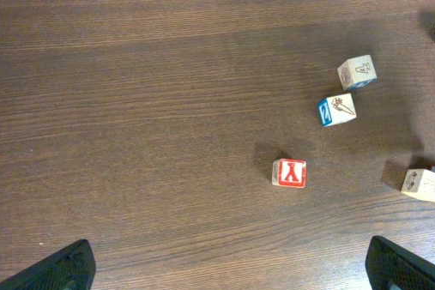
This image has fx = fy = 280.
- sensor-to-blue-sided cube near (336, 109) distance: 323mm
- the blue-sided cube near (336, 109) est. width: 41mm
